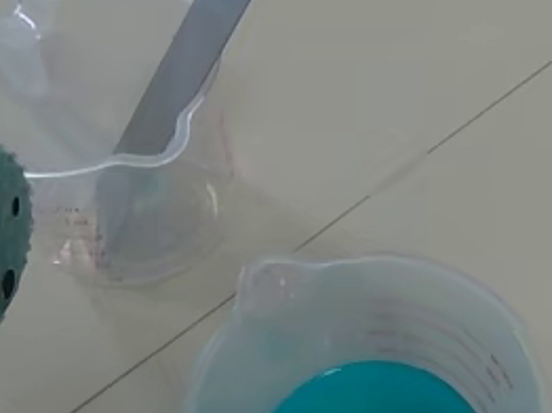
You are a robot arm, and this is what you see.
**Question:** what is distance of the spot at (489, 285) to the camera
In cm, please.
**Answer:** 32

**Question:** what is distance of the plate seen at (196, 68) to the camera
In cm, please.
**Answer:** 28

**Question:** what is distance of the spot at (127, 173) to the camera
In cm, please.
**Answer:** 27

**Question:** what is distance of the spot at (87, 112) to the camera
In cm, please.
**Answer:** 36

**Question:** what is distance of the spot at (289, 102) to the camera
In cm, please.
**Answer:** 39

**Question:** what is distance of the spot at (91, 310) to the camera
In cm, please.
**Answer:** 34

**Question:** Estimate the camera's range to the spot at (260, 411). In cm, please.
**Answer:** 27

